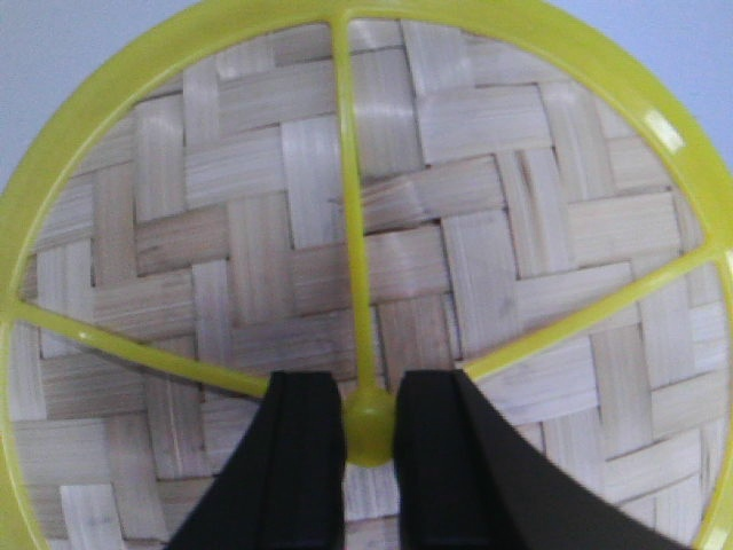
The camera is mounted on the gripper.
Estimate the distance from the camera to the spot at (675, 267). Report lengths in centimeters. Roughly is fine.
Roughly 14 centimetres from the viewpoint.

What's the distance between the spot at (141, 274) and the spot at (692, 334), in centimeters? Roughly is fine.
I'd say 14 centimetres.

Estimate depth: the spot at (141, 274). Report lengths in centimeters. Roughly is fine.
14 centimetres, roughly.

Is the separation between the spot at (119, 421) and the camera under 30 centimetres?
yes

